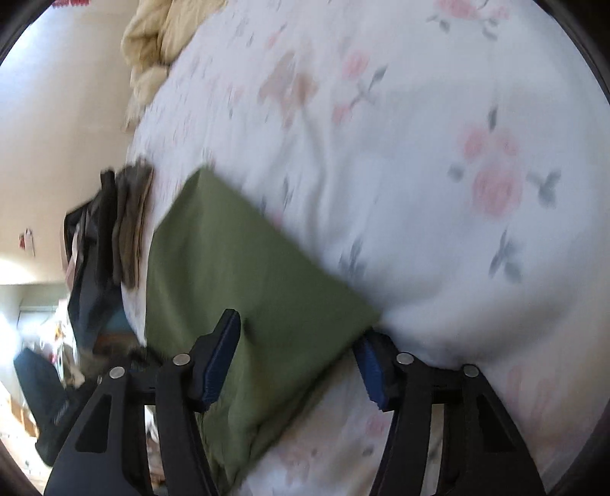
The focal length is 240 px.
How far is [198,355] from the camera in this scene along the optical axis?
0.251ft

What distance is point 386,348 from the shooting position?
0.264 feet

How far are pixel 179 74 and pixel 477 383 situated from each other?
77.0 cm

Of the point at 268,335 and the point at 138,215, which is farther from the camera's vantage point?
the point at 138,215

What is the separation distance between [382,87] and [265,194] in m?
0.112

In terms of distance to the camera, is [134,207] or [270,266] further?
[134,207]

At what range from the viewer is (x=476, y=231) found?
2.88 inches

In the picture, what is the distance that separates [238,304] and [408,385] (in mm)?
109

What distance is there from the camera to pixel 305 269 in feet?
0.387

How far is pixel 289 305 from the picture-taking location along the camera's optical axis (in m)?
0.117

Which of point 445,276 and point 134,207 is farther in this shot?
point 134,207

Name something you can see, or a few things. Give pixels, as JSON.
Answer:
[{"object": "pants", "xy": [244, 267]}]

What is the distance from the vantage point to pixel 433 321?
0.084m

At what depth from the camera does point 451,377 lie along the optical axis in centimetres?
6.0

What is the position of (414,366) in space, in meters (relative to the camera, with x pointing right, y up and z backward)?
(0.040, -0.038, -0.066)

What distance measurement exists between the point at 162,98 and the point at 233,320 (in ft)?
2.667

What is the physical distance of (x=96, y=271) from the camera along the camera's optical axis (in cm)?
44.6

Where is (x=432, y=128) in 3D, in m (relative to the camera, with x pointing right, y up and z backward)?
(0.065, 0.060, -0.086)
